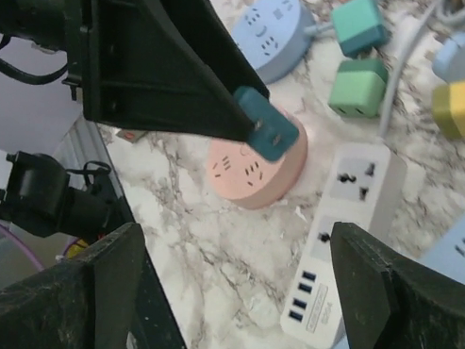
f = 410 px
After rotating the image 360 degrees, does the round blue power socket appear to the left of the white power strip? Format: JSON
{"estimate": "yes"}

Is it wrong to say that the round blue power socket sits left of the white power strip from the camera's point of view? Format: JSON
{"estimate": "no"}

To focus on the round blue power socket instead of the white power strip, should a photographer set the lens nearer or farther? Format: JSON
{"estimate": "farther"}

